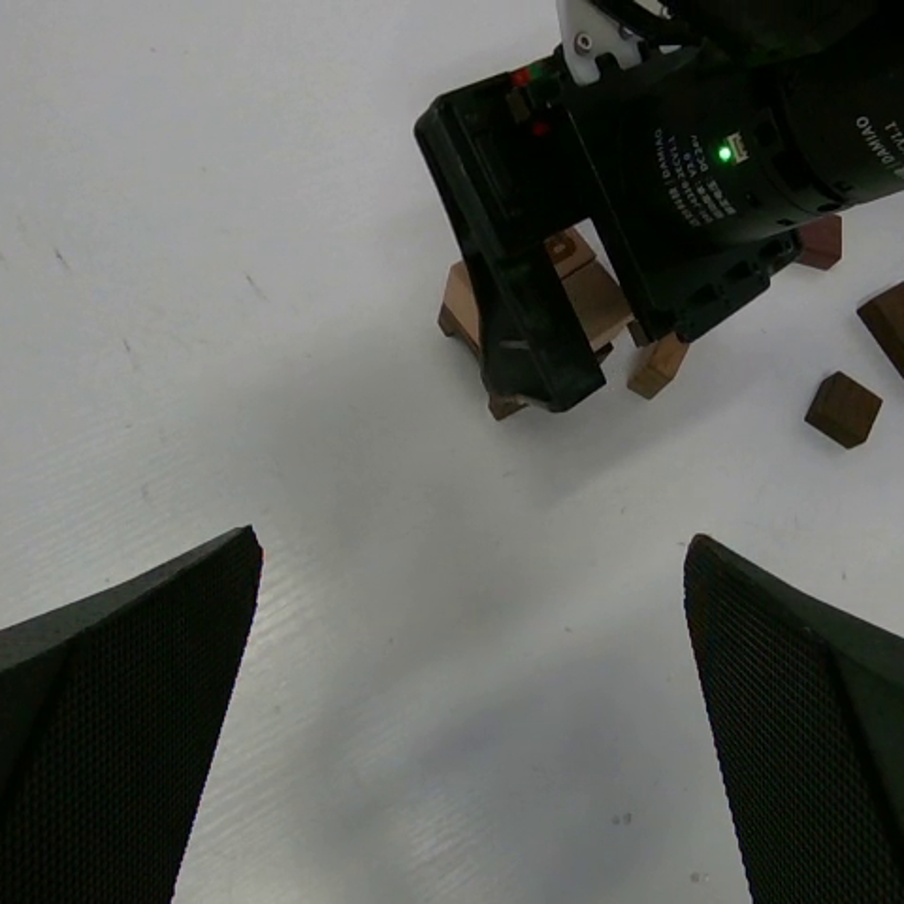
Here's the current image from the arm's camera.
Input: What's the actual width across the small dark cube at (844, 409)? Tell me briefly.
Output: In reality, the small dark cube at (844, 409) is 3.2 cm wide.
